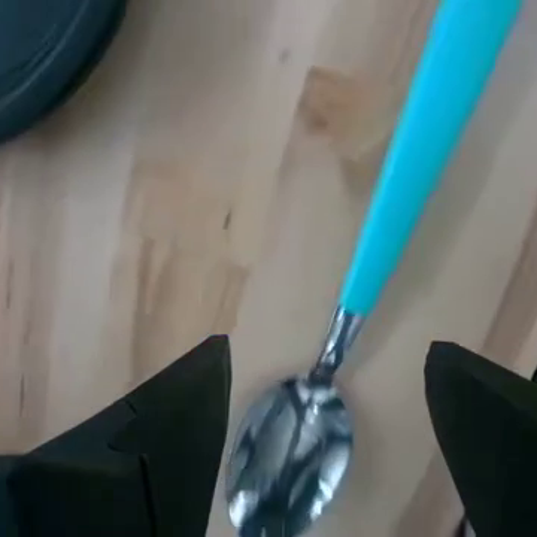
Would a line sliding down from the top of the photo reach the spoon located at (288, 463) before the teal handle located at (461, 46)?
No.
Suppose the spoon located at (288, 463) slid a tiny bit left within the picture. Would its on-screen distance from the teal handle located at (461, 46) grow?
Yes.
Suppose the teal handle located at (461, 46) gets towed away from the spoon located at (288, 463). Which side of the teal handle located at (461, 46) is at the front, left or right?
Right.
